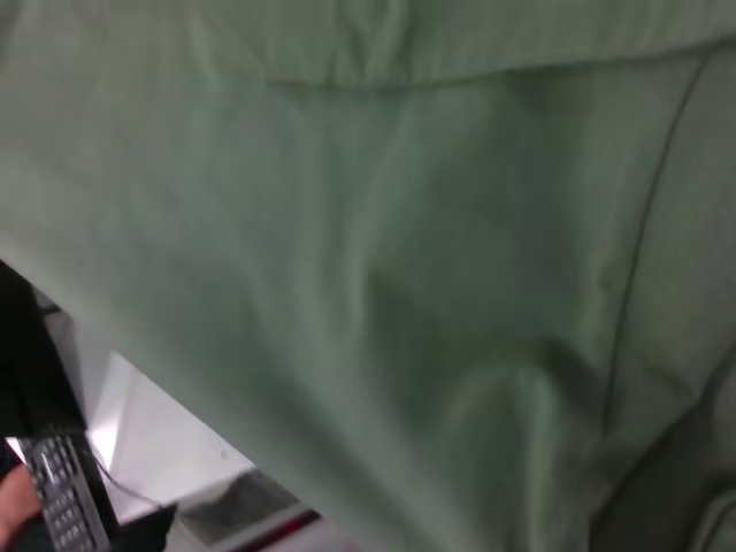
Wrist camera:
I want to know how far pixel 17,315 is from the camera. Measure in inches. No need to be exact. Write numbers in words.
Answer: Thirty inches
What is the distance between pixel 17,315 and pixel 175,450, measured point to point? Measure in inches. No need to be exact. Write numbers in words.
Answer: Nine inches
Estimate the true distance between pixel 68,533 and pixel 105,385. Measure in inches. No need to be exact. Write numbers in words.
Answer: Six inches
What's the distance from my viewpoint to pixel 144,446? Measure in inches. No need to be exact. Write numbers in words.
Answer: Twenty-nine inches
How long would a straight line from pixel 89,399 to pixel 112,441 be? Measure in inches. No need to be exact. Write numbers in words.
Answer: Two inches
How far is pixel 89,399 from me, looking through this camera? Measure in inches. No need to be exact. Write numbers in words.
Answer: Thirty-one inches
